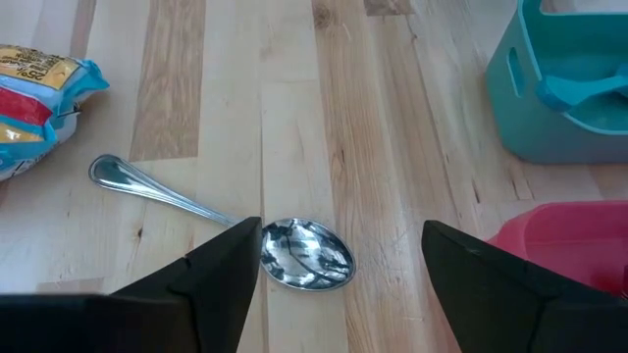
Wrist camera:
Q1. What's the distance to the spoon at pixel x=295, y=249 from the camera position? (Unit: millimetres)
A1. Depth: 178 millimetres.

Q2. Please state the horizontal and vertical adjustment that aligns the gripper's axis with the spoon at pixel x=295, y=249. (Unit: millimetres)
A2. It's 21 millimetres to the left and 45 millimetres down.

